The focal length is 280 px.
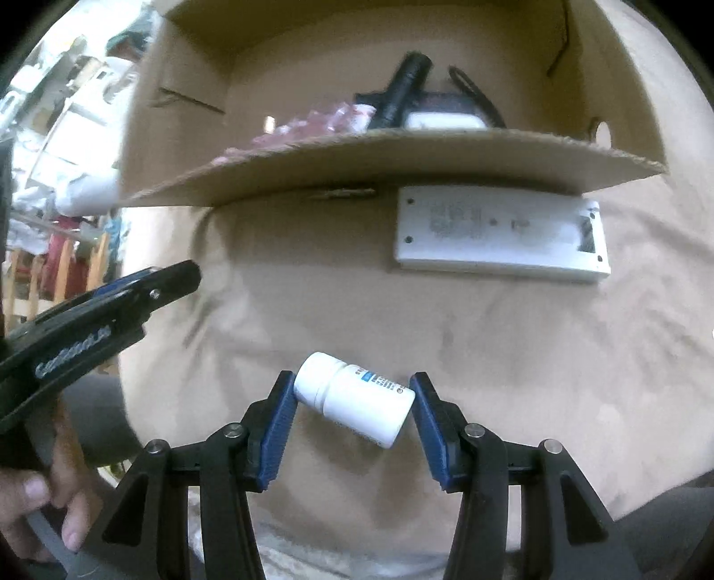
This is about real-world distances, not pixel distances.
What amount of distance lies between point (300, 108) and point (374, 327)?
18.6 centimetres

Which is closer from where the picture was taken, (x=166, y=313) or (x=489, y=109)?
(x=489, y=109)

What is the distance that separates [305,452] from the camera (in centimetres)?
16.1

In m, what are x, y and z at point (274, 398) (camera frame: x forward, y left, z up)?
(0.093, 0.029, -0.032)

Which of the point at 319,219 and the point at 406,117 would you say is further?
the point at 319,219

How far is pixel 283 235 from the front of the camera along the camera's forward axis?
0.183 metres

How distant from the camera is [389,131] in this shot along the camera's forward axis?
0.082 meters

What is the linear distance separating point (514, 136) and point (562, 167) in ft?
0.140

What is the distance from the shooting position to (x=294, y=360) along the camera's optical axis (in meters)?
0.169

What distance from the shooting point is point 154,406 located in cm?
21.4

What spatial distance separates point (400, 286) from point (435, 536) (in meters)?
0.168

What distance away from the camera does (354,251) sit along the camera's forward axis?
0.544 feet

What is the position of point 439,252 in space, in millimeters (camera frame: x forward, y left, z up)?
(135, -43, 30)

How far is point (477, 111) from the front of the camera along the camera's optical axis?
0.134 metres

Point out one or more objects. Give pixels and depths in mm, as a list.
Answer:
- white remote (500,234): 125 mm
- white bottle (357,398): 98 mm

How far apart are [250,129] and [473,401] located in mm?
274

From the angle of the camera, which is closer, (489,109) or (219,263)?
(489,109)

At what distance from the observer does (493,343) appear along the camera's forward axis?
0.449 ft
